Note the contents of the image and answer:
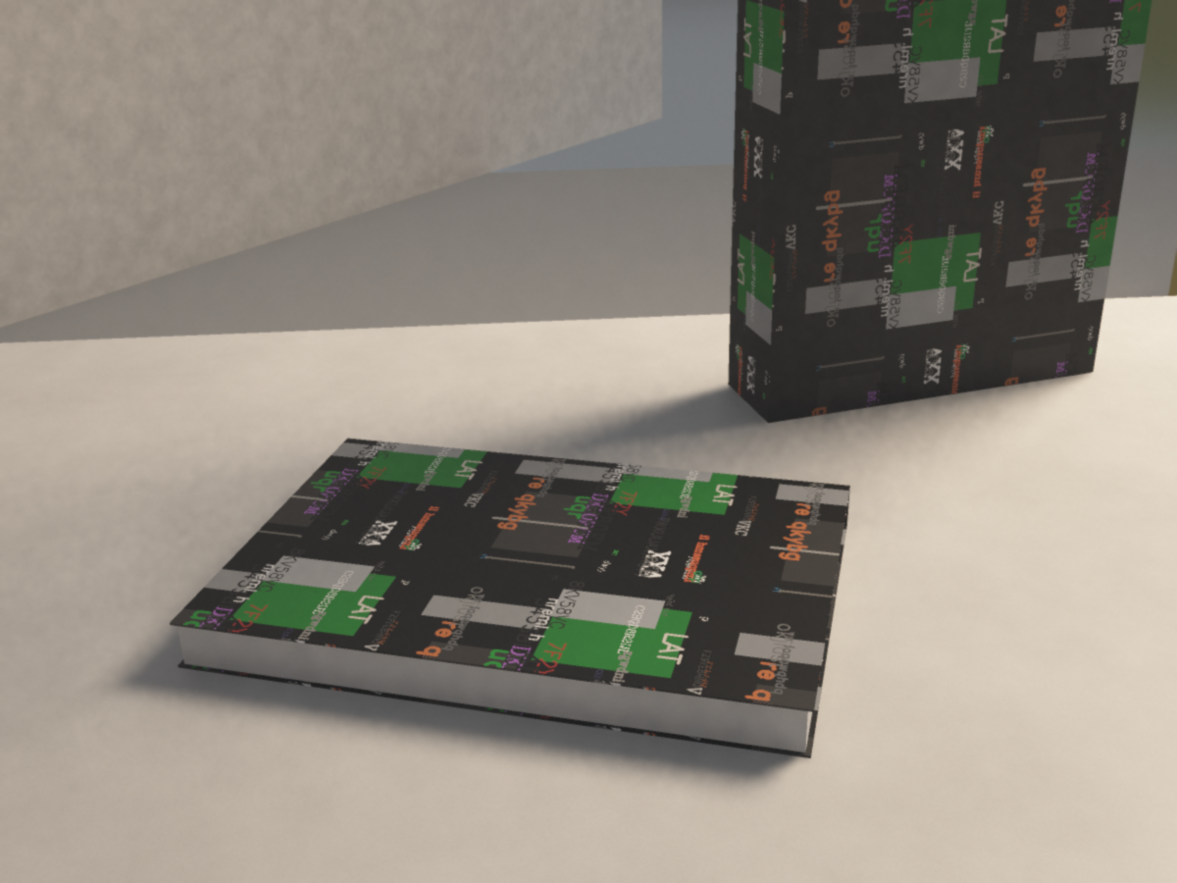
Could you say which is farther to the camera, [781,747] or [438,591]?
[438,591]

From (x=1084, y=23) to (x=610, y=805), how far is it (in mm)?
446

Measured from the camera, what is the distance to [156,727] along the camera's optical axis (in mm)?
456

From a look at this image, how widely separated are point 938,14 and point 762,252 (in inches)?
5.32

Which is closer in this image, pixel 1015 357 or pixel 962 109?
pixel 962 109

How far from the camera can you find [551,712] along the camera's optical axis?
0.454 metres

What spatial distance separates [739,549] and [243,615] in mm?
192

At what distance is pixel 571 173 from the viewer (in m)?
4.874

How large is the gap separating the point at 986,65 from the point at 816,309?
14.0cm

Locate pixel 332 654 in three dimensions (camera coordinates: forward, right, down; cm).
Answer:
(46.8, -9.2, 7.7)

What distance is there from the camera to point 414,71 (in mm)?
4478

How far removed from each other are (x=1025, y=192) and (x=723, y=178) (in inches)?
165.14

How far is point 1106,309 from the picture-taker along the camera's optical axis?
2.643 feet

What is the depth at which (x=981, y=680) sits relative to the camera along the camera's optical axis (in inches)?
18.46

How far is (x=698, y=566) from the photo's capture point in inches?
19.91

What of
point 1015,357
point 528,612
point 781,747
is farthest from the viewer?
point 1015,357

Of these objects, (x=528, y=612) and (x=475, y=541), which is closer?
(x=528, y=612)

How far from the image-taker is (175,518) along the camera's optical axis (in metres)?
0.592

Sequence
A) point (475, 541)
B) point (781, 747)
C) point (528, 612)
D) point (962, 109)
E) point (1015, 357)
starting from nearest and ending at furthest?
1. point (781, 747)
2. point (528, 612)
3. point (475, 541)
4. point (962, 109)
5. point (1015, 357)

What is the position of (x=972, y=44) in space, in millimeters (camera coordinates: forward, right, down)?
(613, 181, -187)

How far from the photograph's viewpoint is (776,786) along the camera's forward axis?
421 mm

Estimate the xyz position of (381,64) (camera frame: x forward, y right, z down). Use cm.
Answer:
(435.1, -69.4, -126.2)

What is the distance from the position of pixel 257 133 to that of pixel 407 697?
3.831m
